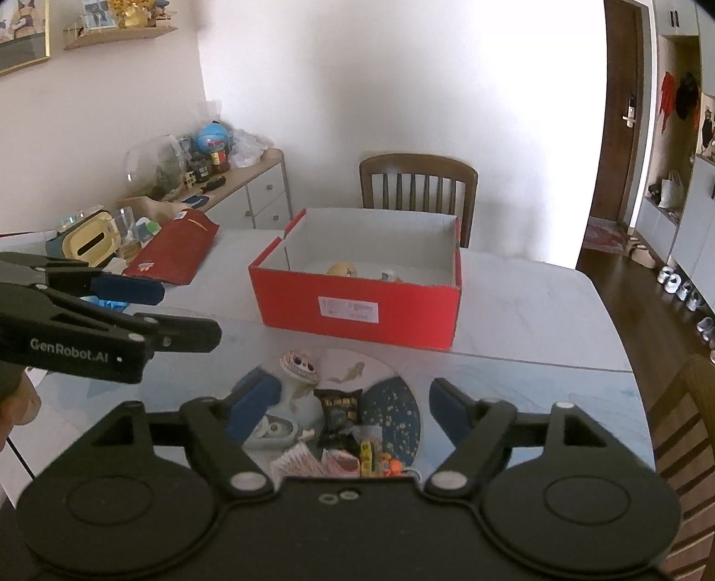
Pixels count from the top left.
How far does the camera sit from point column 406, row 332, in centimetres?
43.9 centimetres from the camera.
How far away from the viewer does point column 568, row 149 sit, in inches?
It's 39.7 inches away.
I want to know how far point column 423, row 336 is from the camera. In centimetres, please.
Estimated at 43.6 centimetres.
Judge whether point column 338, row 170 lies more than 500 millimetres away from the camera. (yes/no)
yes
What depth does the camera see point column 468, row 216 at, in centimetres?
Its depth is about 119.3 centimetres.
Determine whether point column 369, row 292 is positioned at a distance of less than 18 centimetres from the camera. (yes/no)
no
